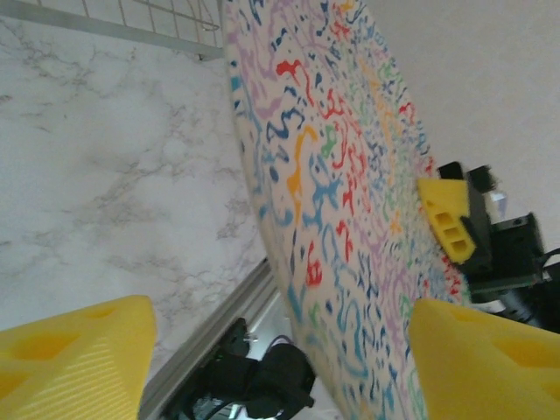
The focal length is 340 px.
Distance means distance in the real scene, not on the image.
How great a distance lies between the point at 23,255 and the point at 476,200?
13.56 inches

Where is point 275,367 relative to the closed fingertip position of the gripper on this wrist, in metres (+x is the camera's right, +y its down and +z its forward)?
(-0.006, 0.173, 0.339)

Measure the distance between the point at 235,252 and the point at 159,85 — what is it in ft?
0.923

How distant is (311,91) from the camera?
126 millimetres

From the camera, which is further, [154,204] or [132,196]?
[154,204]

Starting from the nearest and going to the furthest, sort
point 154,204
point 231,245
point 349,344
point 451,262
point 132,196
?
point 349,344
point 451,262
point 132,196
point 154,204
point 231,245

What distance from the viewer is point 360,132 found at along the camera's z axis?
162 millimetres

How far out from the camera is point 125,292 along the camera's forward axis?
0.355 m

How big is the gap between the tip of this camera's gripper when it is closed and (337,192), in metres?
0.049

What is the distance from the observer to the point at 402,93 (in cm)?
25.7

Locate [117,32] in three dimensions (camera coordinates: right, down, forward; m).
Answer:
(-0.134, -0.147, 0.283)

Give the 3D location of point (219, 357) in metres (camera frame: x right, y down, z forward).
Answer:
(-0.084, 0.210, 0.481)

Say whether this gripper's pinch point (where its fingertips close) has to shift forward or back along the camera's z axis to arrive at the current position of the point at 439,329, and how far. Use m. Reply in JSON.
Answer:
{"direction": "back", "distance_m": 0.018}

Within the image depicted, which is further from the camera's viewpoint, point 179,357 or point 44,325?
point 179,357

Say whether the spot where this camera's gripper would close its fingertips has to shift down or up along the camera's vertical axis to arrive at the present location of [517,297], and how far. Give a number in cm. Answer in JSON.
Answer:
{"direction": "down", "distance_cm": 4.0}

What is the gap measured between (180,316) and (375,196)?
0.357 m

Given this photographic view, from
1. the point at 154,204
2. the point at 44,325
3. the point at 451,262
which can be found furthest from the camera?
the point at 154,204

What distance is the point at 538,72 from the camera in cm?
50.1

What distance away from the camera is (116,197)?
1.136 ft

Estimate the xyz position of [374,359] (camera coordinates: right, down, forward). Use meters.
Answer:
(0.032, 0.050, 0.112)

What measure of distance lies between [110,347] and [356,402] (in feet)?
0.223

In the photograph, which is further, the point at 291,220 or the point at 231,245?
the point at 231,245

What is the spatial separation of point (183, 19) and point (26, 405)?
44.5cm

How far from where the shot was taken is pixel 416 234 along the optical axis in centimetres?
19.9

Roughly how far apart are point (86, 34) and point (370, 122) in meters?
0.287

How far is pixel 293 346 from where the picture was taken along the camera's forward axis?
47.2cm

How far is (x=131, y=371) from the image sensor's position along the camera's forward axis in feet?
0.267
